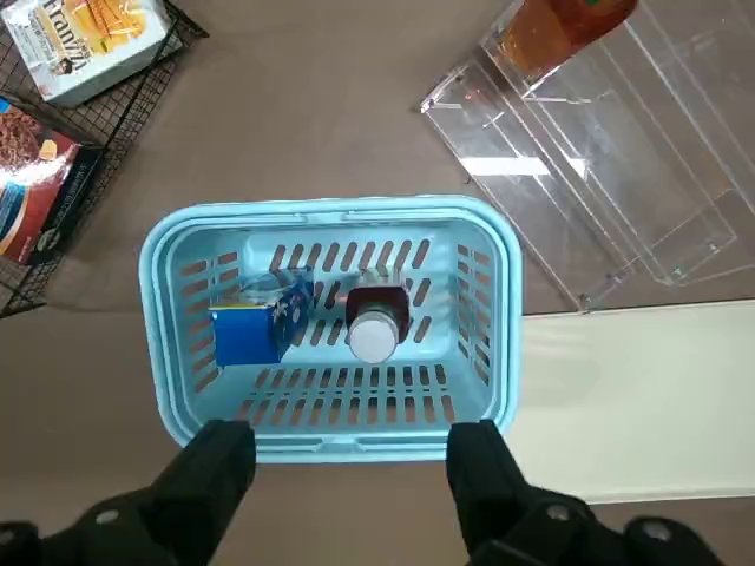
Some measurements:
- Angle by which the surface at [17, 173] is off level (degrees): 2°
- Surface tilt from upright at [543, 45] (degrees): 1°
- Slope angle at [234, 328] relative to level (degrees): 1°
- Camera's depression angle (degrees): 79°
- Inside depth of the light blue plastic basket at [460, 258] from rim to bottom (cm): 18 centimetres
